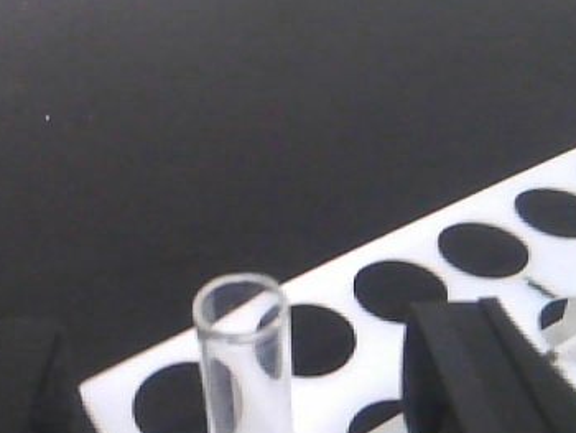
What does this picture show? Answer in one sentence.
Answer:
A clear, open-topped tube stands by a white board with round black spots or holes, on a dark surface, with dark gripper fingers at the bottom of the view.
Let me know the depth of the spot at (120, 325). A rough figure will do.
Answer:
From the viewpoint of this photo, the spot at (120, 325) is 32 cm away.
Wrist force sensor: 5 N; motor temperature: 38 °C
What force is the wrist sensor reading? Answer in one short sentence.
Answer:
The wrist force sensor reads 5 N.
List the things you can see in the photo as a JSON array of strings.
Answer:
["clear tube", "white board with round black spots or holes", "dark surface", "dark gripper fingers"]
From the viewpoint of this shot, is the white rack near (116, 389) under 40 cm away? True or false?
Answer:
True
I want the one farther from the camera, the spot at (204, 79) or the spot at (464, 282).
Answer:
Given the spot at (204, 79) and the spot at (464, 282), the farther one from the lens is the spot at (204, 79).
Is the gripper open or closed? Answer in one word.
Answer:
Open
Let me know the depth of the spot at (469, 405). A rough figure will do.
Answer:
The distance between the lens and the spot at (469, 405) is 9 cm.
